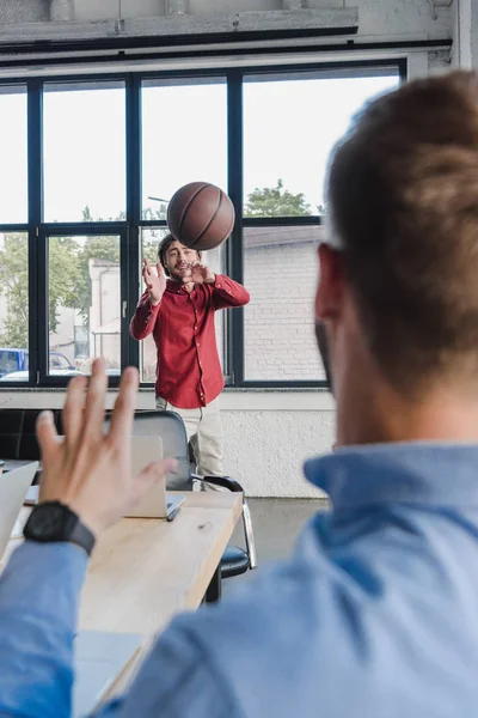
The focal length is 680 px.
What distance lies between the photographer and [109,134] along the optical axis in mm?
4738

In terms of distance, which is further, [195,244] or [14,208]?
[14,208]

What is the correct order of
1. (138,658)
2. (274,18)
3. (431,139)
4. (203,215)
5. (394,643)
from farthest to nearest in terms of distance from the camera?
(274,18), (203,215), (138,658), (431,139), (394,643)

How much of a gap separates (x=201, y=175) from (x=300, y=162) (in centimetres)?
69

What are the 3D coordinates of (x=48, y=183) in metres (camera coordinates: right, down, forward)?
(-1.35, -1.24, 4.82)

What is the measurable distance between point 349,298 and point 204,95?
4569 mm

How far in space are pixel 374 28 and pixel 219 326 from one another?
2.20m

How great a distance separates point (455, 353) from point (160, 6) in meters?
4.83

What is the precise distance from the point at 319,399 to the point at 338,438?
4.09 m

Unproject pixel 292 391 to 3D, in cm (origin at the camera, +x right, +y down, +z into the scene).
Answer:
(36, 22, 457)

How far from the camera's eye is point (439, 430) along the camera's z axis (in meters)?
0.44

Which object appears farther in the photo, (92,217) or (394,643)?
(92,217)

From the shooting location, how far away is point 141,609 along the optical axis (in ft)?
3.38

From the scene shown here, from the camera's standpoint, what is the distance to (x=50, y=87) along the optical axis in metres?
4.78

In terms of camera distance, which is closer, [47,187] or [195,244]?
[195,244]

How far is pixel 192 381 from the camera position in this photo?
349cm

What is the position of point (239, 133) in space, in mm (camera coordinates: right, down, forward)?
(4, -1531, 4641)

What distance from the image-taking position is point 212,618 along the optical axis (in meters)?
0.36

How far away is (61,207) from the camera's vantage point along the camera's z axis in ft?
15.7

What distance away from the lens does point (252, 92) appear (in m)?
4.65

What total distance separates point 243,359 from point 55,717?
4.15m

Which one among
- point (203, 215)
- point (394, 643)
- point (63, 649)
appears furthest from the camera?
point (203, 215)

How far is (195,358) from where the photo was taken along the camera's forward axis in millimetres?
3504
